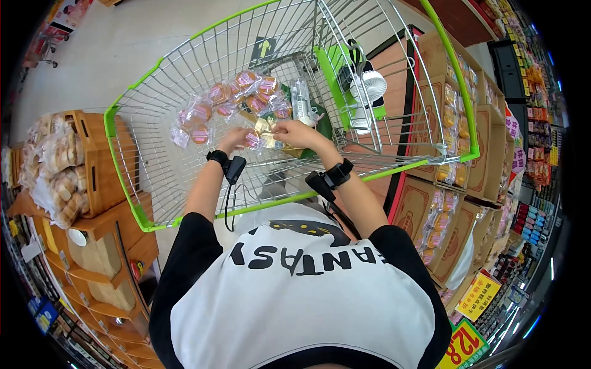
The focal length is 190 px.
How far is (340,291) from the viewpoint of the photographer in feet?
0.554

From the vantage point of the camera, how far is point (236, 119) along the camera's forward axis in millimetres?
730

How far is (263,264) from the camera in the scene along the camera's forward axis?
0.660ft

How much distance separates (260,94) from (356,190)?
543 millimetres

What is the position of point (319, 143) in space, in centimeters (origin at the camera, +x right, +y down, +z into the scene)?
(6.1, -5.9, 34.2)

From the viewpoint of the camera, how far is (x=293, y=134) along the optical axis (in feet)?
1.193

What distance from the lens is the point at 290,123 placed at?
383 mm

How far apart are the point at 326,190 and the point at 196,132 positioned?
57.7 cm

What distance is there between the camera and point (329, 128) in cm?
77.6

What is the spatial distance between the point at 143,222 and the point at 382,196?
2.826 ft

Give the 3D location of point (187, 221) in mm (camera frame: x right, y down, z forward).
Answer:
(-182, 85, 309)

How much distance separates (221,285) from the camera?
0.169m

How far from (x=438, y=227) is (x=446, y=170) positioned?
24.5 centimetres

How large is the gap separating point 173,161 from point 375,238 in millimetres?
783

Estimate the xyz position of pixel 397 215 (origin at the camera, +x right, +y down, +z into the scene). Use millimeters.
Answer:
(440, 158, 645)

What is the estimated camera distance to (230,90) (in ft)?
2.123

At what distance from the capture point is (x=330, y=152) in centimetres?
34.0

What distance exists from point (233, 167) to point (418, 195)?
0.611 m
